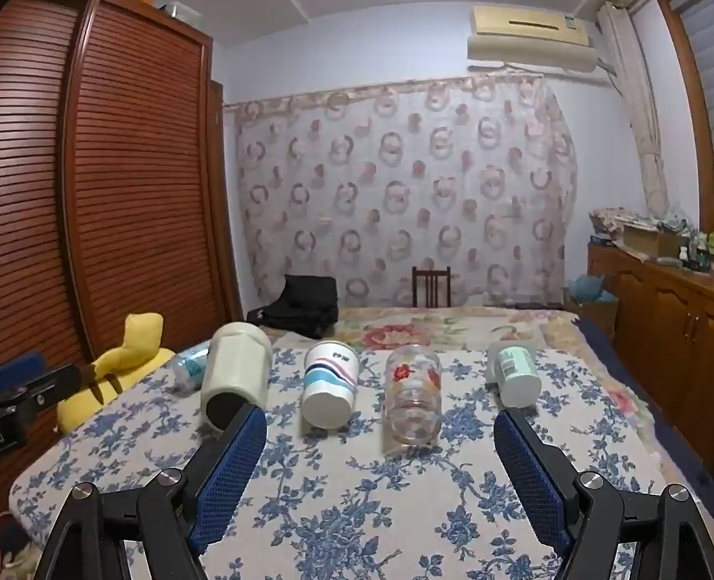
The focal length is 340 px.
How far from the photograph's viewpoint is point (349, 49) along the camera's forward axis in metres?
1.91

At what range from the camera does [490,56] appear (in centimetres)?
163.8

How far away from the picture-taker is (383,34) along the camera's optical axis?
1830 millimetres

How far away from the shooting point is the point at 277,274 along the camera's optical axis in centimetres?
237.4

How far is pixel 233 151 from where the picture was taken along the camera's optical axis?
222.1cm

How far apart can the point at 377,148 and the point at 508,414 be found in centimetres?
215.3

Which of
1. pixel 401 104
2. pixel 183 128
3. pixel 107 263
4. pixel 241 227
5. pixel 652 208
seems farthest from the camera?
pixel 241 227

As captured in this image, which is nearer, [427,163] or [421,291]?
[427,163]

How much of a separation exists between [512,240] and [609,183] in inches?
32.91

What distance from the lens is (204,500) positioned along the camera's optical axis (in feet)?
0.21

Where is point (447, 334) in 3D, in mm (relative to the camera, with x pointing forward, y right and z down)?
(1227, 338, 165)

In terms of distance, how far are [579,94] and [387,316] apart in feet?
6.42

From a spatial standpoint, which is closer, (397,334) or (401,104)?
(397,334)

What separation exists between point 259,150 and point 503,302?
1.96 metres

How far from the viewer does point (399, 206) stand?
2.09 m

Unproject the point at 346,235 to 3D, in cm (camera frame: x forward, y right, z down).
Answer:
(220.0, -7.0, -35.4)

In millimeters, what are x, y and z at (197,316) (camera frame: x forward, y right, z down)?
(1256, -644, 94)

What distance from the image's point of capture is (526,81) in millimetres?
1675

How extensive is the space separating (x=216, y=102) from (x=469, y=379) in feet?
8.22

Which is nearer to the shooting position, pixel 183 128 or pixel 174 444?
pixel 174 444

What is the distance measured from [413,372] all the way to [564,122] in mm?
2187

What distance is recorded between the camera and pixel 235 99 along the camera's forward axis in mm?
2154

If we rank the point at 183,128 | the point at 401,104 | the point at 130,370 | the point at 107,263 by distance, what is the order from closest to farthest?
the point at 130,370 < the point at 107,263 < the point at 183,128 < the point at 401,104
